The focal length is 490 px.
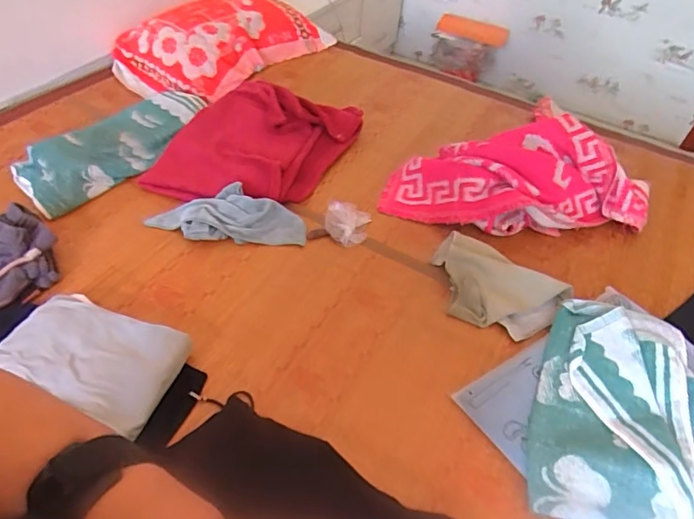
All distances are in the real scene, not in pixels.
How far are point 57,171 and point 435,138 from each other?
83.7 centimetres

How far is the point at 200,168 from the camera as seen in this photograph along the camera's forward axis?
3.487 feet

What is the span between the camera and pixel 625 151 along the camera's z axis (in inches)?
48.88

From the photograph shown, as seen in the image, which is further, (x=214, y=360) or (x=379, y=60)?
(x=379, y=60)

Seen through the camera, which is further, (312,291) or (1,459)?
(312,291)

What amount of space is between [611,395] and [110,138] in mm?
1098

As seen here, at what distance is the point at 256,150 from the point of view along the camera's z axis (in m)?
1.126

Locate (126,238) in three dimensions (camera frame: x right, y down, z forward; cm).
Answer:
(-43.2, -4.2, 96.3)

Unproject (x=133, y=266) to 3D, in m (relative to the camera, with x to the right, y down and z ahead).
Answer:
(-0.398, 0.012, 0.916)

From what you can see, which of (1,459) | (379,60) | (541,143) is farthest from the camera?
(379,60)

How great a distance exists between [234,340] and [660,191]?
3.318 ft

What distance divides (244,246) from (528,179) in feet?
1.955

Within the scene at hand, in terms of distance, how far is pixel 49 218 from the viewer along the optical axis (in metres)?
0.974

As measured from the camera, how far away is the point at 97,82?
1272 mm

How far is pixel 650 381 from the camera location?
737 mm

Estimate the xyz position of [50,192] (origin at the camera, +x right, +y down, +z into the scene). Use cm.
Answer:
(-59.6, -13.6, 98.6)

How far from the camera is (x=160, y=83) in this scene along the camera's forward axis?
132.6 centimetres

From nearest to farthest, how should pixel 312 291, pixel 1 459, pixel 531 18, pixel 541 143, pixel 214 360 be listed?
1. pixel 1 459
2. pixel 214 360
3. pixel 312 291
4. pixel 541 143
5. pixel 531 18

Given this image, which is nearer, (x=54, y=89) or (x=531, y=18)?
(x=54, y=89)

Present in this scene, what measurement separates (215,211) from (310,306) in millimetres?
276

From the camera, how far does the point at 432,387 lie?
2.553 feet

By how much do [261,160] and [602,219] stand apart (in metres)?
0.745

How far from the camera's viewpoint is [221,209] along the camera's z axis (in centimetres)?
96.0
